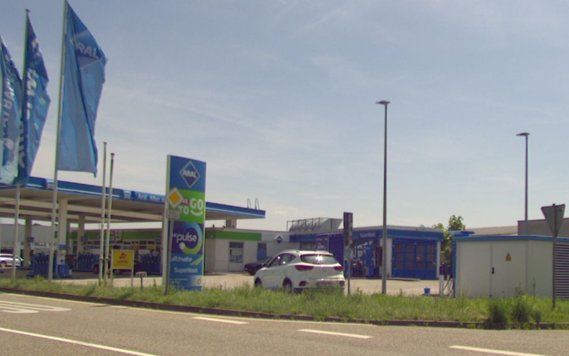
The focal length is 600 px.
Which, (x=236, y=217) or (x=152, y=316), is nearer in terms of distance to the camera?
(x=152, y=316)

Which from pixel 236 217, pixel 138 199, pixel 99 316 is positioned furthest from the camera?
pixel 236 217

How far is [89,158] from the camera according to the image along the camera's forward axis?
71.2 ft

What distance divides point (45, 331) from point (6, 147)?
51.6 feet

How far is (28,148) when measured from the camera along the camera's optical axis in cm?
2329

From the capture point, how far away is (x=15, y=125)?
24.7 meters

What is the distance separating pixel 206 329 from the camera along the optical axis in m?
11.2

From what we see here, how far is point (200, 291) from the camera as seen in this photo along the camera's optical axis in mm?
17184

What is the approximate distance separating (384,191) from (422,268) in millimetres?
28005

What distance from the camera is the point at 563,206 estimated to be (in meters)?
13.1

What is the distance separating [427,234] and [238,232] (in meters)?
17.4

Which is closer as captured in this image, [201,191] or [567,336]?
[567,336]

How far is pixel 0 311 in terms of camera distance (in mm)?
14208

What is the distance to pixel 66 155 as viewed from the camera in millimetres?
21646

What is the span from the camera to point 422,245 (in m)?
45.4

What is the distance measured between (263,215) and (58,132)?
101ft

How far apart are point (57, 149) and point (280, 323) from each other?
12549 mm

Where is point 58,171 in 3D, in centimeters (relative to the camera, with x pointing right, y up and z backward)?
(-774, 19, -2149)

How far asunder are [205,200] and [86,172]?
5927 mm

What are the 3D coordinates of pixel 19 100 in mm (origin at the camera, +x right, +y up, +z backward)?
(-10520, 2941, -25312)

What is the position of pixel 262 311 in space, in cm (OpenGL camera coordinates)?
(-47, -281, -1297)

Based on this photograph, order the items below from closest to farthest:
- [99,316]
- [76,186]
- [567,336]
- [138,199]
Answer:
[567,336] < [99,316] < [76,186] < [138,199]

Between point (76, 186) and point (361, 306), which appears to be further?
point (76, 186)
